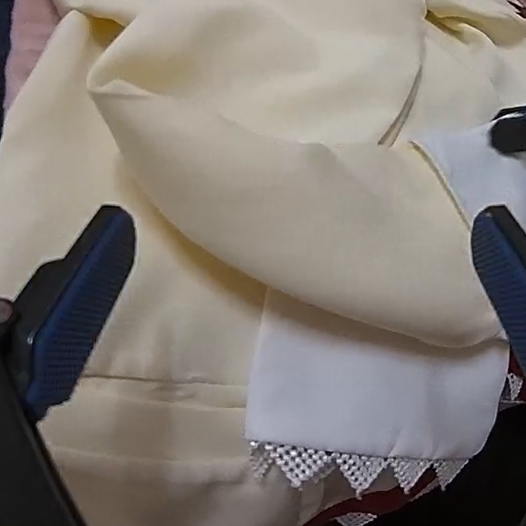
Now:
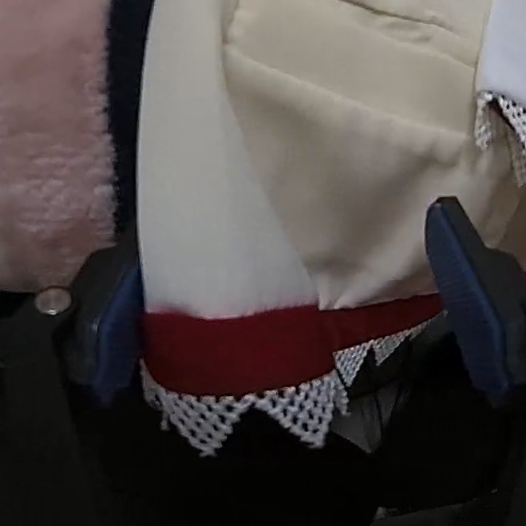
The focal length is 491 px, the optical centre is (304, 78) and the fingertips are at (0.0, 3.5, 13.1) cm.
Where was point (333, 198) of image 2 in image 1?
[135, 517]
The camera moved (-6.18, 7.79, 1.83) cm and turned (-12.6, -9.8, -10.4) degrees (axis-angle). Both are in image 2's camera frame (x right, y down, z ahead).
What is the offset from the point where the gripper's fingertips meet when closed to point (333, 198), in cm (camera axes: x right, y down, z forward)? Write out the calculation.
In image 1: (135, 517)
Lens distortion: too large to triangulate
Depth by eye ~ 11.7 cm
Right of the camera = (x - centre x) * depth / focal length = (333 - 304) * 11.7 / 491 = 0.7 cm
Down from the camera = (y - centre y) * depth / focal length = (198 - 78) * 11.7 / 491 = 2.9 cm
From the fingertips = (right, down, depth) - fingertips = (0.7, 2.9, 11.7) - (0.0, 3.5, 13.1) = (0.7, -0.6, -1.4) cm
Is that point where the fingertips would close? yes
